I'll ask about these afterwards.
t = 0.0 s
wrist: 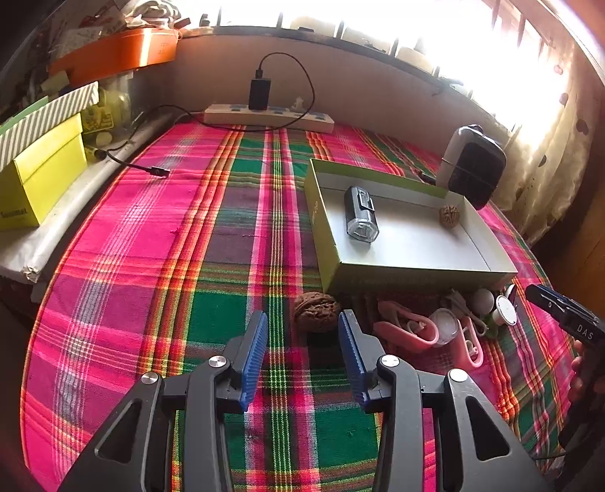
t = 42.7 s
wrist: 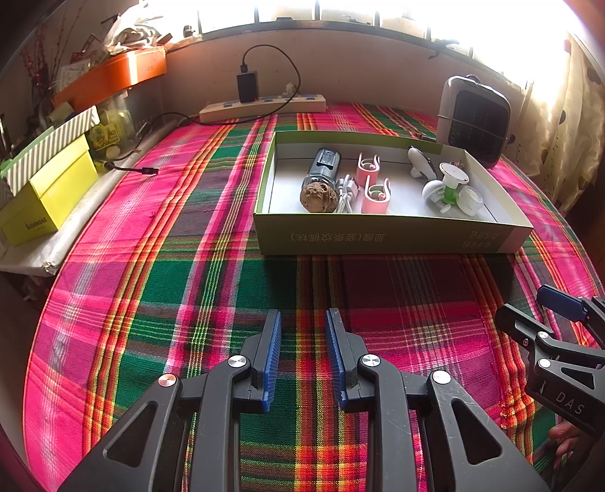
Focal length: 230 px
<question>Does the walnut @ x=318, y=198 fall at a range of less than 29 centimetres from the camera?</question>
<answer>yes</answer>
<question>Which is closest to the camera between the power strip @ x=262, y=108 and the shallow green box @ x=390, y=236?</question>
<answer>the shallow green box</answer>
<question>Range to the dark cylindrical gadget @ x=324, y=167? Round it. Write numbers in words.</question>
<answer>nineteen centimetres</answer>
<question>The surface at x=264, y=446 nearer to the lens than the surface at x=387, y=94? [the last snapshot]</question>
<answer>yes</answer>
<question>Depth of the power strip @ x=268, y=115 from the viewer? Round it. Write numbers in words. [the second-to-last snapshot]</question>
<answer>thirty-eight centimetres</answer>
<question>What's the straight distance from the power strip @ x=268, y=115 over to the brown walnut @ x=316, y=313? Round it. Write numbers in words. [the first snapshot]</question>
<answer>thirty-nine centimetres</answer>
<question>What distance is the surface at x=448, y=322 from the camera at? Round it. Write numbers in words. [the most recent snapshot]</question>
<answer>twelve centimetres</answer>
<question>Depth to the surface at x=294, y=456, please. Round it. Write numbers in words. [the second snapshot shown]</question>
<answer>eight centimetres</answer>
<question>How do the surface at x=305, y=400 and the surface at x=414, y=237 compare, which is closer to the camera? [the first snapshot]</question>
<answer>the surface at x=305, y=400</answer>
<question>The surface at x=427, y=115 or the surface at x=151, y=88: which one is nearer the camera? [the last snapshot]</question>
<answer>the surface at x=151, y=88</answer>
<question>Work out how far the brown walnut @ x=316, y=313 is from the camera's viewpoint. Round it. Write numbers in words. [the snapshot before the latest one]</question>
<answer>thirteen centimetres</answer>
